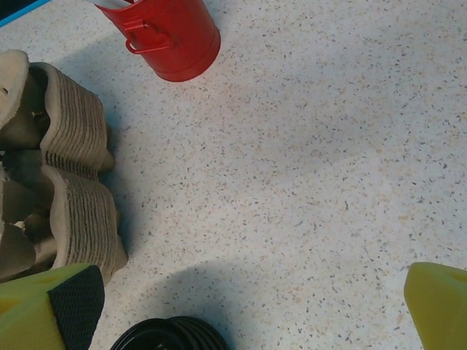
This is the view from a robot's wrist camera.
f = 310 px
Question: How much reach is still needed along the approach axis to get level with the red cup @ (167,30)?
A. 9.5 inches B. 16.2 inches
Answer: A

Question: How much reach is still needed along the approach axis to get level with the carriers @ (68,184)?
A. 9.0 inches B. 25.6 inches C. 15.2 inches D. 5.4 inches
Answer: D

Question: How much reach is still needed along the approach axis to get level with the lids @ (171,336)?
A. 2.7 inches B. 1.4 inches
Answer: A

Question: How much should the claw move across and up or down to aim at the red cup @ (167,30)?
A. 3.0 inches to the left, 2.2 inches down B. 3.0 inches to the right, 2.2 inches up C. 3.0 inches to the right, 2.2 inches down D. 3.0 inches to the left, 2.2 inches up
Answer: D

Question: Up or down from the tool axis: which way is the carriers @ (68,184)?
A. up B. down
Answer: B

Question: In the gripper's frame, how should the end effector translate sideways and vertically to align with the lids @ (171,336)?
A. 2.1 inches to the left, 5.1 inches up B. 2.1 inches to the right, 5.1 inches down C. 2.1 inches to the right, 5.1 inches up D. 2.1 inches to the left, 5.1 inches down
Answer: D

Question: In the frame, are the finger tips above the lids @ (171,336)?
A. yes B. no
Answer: A

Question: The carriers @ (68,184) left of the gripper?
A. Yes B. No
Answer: A

